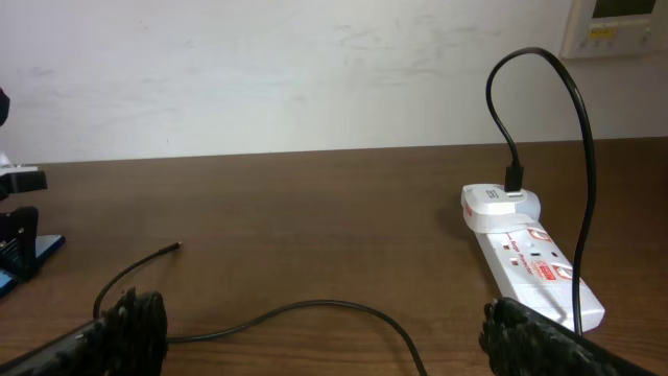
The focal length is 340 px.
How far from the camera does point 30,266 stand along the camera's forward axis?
14.53 inches

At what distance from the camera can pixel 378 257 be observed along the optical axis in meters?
0.368

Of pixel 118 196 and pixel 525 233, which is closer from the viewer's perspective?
pixel 525 233

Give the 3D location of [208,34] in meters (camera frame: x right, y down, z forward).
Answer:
(-0.201, -0.249, 0.552)

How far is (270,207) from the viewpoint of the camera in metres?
0.475

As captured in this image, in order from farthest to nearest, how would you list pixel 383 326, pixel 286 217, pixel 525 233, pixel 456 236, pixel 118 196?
1. pixel 118 196
2. pixel 286 217
3. pixel 456 236
4. pixel 525 233
5. pixel 383 326

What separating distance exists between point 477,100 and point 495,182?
6.48 inches

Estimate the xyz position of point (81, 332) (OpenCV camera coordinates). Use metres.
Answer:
(-0.050, 0.029, 0.067)

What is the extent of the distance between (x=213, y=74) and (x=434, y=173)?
40.7 cm

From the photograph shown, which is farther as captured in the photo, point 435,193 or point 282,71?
point 282,71

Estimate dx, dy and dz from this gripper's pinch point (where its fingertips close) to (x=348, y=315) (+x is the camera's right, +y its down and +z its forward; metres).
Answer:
(0.016, 0.081, 0.209)

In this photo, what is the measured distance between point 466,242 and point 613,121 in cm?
42.7

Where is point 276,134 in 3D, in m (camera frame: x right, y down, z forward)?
(-0.102, -0.097, 0.628)

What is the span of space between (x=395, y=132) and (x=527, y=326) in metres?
0.555

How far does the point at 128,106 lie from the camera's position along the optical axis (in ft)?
2.031

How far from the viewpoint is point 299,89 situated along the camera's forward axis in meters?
0.585

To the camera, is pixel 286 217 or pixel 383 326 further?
pixel 286 217

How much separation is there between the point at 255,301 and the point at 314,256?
82 millimetres

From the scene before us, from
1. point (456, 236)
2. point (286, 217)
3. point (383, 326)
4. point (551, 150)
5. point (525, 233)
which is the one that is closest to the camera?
point (383, 326)

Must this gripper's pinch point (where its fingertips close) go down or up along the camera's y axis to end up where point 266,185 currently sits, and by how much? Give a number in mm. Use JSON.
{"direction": "up", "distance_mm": 37}

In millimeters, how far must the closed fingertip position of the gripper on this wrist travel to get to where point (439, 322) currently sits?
233

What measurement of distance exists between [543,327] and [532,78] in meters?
0.596

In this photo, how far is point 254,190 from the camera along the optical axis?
51.9cm

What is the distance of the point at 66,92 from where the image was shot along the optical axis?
61.3 cm

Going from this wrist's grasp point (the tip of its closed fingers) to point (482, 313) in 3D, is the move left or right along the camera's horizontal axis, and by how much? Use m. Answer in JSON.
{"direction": "right", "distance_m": 0.133}

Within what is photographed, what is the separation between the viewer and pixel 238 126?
2.054 ft

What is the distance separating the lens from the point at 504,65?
547mm
